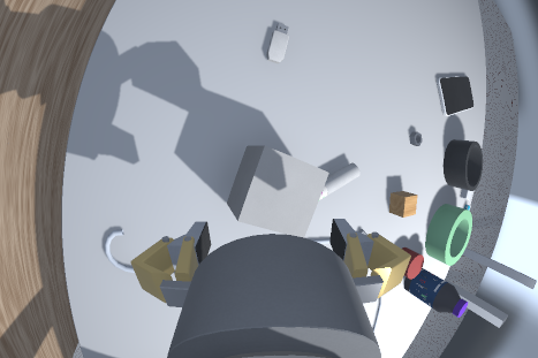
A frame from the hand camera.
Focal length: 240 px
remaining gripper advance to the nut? 15.9cm
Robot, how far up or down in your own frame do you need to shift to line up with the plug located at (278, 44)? up 14.9cm
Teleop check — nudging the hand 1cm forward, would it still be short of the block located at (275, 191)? yes
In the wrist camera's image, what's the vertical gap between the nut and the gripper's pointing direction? up 5.0cm
